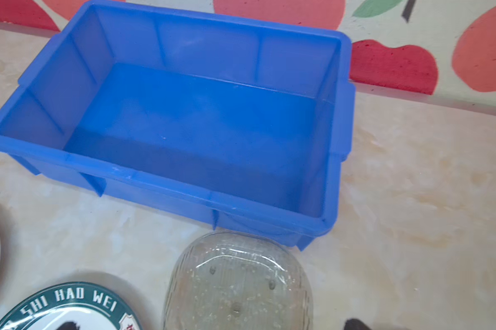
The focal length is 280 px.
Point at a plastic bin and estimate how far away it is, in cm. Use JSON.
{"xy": [336, 110], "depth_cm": 28.4}
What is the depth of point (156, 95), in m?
0.431
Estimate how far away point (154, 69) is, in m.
0.457
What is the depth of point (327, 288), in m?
0.298
